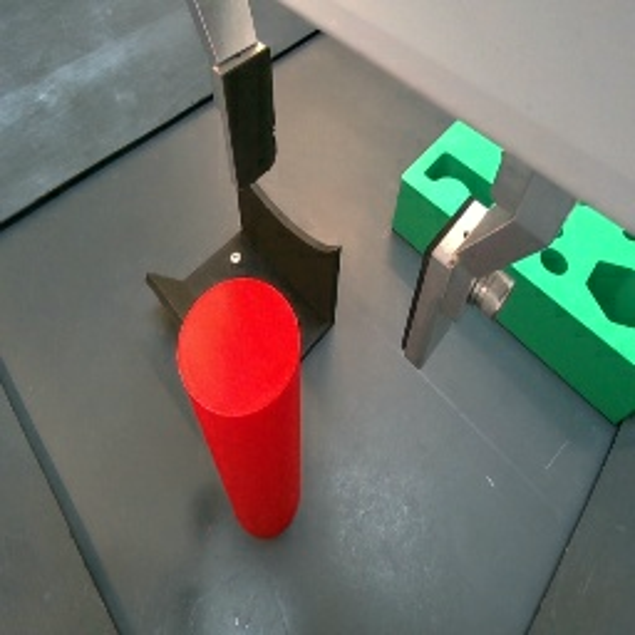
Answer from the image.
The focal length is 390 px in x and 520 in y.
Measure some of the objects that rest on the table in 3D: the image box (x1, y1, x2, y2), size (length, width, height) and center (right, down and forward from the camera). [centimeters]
- red cylinder: [176, 278, 300, 538], [4.9, 4.7, 15.0], [-3.3, 5.2, 21.6] cm

